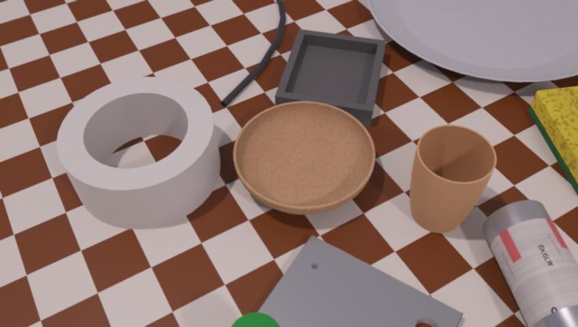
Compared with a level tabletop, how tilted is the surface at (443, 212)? 85°
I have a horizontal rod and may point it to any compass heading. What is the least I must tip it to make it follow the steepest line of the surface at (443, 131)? 90°
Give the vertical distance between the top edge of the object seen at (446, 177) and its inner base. 7 cm
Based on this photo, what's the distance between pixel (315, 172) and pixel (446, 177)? 10 cm
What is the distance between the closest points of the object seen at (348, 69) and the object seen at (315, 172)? 1 cm
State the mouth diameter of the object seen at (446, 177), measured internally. 5 cm
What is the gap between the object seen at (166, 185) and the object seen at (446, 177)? 14 cm
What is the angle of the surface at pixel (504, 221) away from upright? 44°
